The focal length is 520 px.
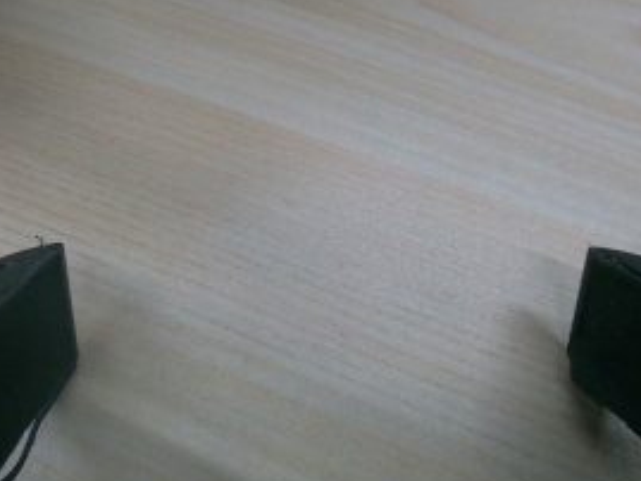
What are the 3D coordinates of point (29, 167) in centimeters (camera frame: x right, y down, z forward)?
(-6.6, -1.7, 11.2)

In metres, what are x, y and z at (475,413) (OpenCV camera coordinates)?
(0.028, 0.032, 0.098)

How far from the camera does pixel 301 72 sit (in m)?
0.13

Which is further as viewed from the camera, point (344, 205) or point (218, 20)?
point (218, 20)

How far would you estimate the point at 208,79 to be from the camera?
0.13 metres

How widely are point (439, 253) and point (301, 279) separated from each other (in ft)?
0.10

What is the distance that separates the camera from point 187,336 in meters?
0.10

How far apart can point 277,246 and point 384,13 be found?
0.08 m

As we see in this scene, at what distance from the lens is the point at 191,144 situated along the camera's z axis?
0.12 m

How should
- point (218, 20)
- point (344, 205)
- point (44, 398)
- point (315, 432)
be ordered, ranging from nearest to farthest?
point (44, 398)
point (315, 432)
point (344, 205)
point (218, 20)

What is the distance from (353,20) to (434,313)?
0.272ft

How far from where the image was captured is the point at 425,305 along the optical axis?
10.6cm

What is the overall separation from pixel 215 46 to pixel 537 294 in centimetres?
9.7

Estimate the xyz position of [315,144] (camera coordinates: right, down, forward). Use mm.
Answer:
(-1, -23, 121)

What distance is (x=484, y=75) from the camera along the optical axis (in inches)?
5.29

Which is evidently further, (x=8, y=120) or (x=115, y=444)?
(x=8, y=120)

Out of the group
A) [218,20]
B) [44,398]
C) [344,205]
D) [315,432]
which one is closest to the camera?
[44,398]

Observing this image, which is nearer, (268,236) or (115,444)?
(115,444)

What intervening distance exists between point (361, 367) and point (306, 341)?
0.01 metres

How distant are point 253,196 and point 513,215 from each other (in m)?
0.06

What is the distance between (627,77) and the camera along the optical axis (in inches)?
5.42

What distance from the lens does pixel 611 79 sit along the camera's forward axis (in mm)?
137

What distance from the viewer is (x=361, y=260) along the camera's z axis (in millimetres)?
110
